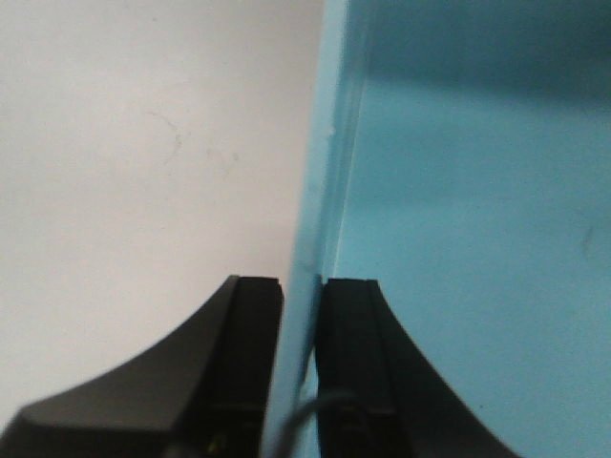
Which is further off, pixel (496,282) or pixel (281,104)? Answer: Of the two, pixel (496,282) and pixel (281,104), the farther is pixel (281,104).
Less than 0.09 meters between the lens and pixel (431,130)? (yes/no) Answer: no
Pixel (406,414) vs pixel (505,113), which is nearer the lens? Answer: Comparing how far pixel (406,414) and pixel (505,113) are from the camera, the nearer is pixel (406,414).
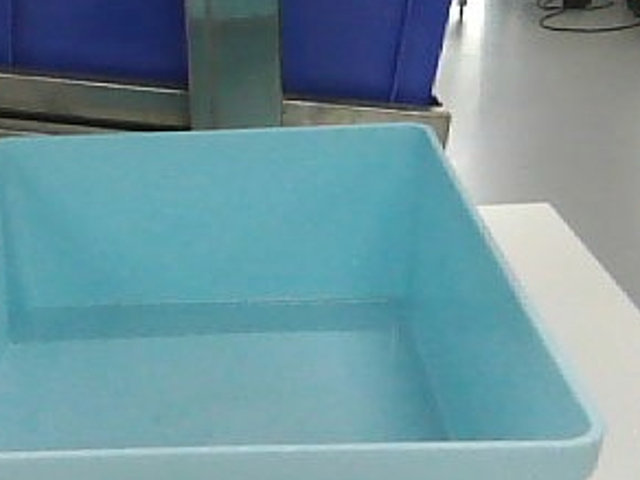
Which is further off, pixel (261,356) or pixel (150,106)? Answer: Of the two, pixel (261,356) and pixel (150,106), the farther is pixel (150,106).
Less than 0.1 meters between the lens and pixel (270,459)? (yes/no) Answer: no
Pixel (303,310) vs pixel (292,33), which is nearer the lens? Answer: Comparing how far pixel (303,310) and pixel (292,33) are from the camera, the nearer is pixel (303,310).
